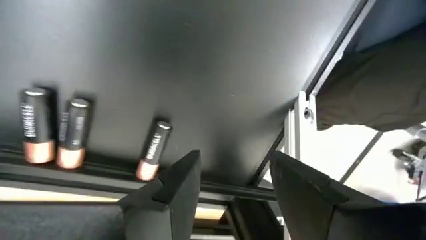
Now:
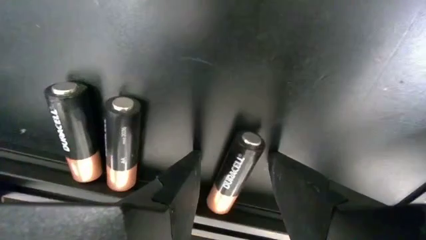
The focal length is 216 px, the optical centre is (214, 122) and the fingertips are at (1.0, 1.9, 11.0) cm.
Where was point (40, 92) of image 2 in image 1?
[12, 94]
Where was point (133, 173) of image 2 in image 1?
[82, 153]
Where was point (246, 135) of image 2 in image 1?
[161, 123]
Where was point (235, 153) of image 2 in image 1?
[154, 134]
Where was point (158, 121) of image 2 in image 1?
[101, 115]
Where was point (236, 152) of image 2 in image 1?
[155, 133]
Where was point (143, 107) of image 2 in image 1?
[91, 105]
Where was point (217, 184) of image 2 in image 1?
[143, 156]
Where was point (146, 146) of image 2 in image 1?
[91, 134]
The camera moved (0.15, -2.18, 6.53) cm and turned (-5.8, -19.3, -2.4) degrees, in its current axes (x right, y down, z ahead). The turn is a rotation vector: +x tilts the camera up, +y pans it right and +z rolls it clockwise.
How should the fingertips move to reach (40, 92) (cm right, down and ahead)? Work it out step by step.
Match in image 1: (12, 94)
Lens distortion: small
With the camera's turn undone = (12, 94) rotated by (5.8, 19.3, 2.4) degrees = (118, 74)
Shift in x = 118 - 40 = 78 px
Pixels from centre = 118 - 214 = -96 px
Depth = (focal length * move right - pixels from centre * move ahead) / shift = (216 * 0.15 - (-96) * 6.53) / 78 = (32.4 - (-626.88)) / 78 = 659.28 / 78 = 8.5 cm
Right of the camera = (x - centre x) * depth / focal length = (40 - 214) * 8.5 / 216 = -6.8 cm
Down from the camera = (y - centre y) * depth / focal length = (92 - 122) * 8.5 / 216 = -1.2 cm
From the fingertips = (right, down, depth) - fingertips = (-6.8, -1.2, 8.5) - (1.0, 1.9, 11.0) = (-7.8, -3.1, -2.5) cm
Between the fingers? no
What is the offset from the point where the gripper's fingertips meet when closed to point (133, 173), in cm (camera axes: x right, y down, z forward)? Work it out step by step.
Match in image 1: (82, 153)
Lens distortion: small
With the camera's turn undone = (82, 153) rotated by (5.8, 19.3, 2.4) degrees = (168, 125)
Shift in y = 125 - 173 = -48 px
Pixels from centre = 125 - 122 = 3 px
Depth = (focal length * move down - pixels from centre * move ahead) / shift = (216 * (-2.18) - 3 * 6.53) / (-48) = (-470.88 - 19.59) / (-48) = -490.47 / (-48) = 10.2 cm
Right of the camera = (x - centre x) * depth / focal length = (133 - 214) * 10.2 / 216 = -3.8 cm
Down from the camera = (y - centre y) * depth / focal length = (173 - 122) * 10.2 / 216 = 2.4 cm
From the fingertips = (right, down, depth) - fingertips = (-3.8, 2.4, 10.2) - (1.0, 1.9, 11.0) = (-4.8, 0.5, -0.8) cm
Between the fingers? maybe
